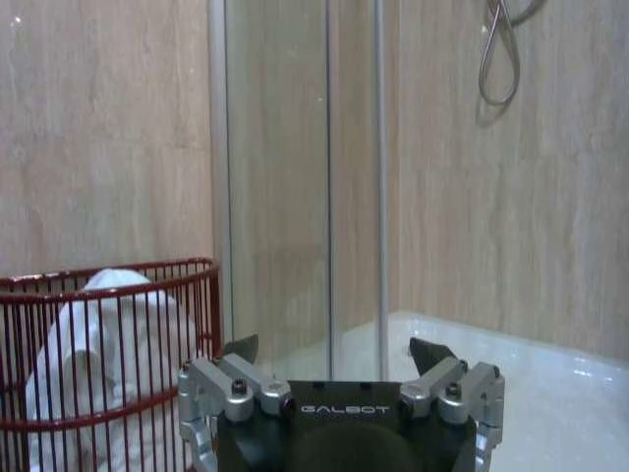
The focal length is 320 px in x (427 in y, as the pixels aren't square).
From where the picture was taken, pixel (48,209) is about 589 millimeters away.
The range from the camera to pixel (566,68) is 990 millimeters.
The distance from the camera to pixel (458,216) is 1210 millimeters.
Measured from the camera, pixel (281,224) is 664 millimeters away.
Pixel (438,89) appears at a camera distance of 1256 millimeters.
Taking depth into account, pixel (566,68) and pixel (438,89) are 403 millimeters apart.
